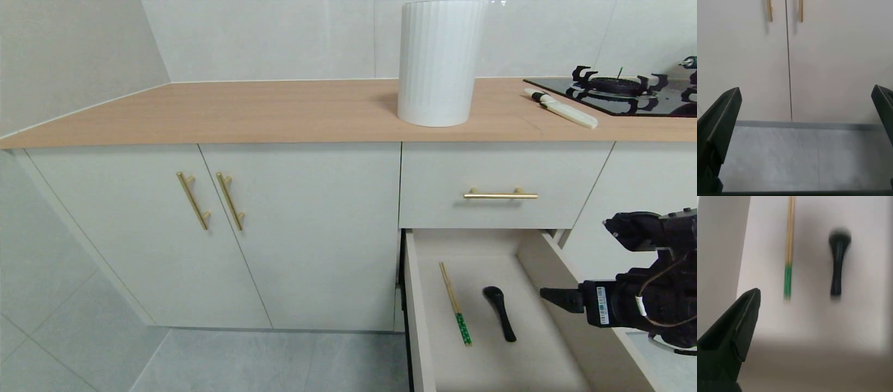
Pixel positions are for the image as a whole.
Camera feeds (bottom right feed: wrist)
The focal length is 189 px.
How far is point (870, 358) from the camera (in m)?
0.37
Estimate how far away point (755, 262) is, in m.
0.41
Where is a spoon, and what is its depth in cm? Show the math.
Location: (837, 262)
Edge pixels: (839, 230), (839, 295)
Span in the image = 295 - 230 = 65 px
True span ~ 14.3 cm
Depth = focal length * true span / span in the image = 189 * 14.3 / 65 = 41.6 cm
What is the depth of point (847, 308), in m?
0.39
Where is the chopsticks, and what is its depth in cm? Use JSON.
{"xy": [788, 250], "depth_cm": 40.5}
